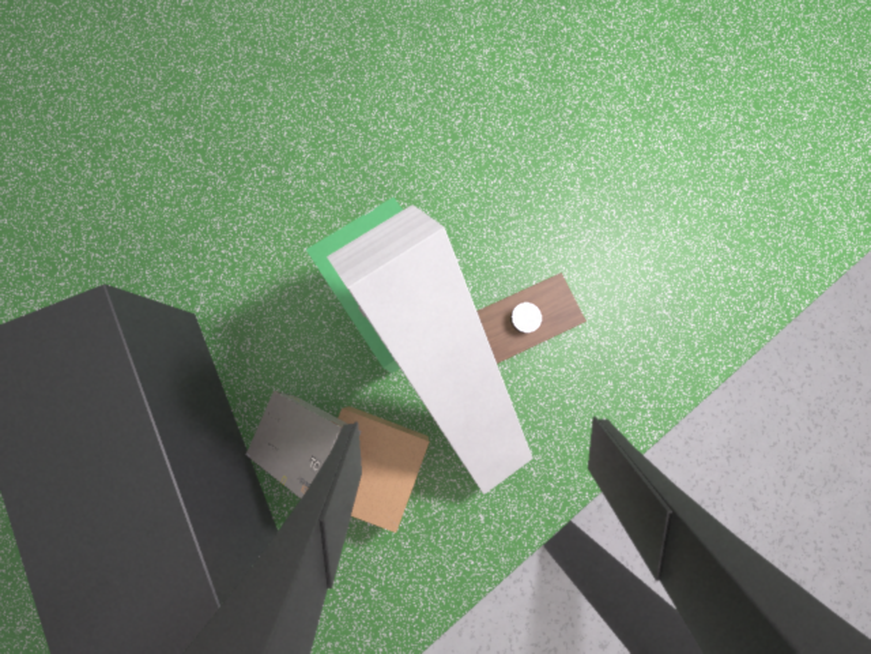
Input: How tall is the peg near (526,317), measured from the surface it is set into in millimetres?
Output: approximately 10 mm
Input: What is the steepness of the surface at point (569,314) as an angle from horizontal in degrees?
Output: approximately 0 degrees
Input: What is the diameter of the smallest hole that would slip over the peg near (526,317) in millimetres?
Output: approximately 23 mm
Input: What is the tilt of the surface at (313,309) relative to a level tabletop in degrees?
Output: approximately 0 degrees
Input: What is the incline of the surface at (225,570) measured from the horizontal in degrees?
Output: approximately 90 degrees
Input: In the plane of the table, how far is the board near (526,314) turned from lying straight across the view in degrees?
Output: approximately 25 degrees
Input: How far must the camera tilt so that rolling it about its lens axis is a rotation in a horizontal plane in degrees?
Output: approximately 9 degrees
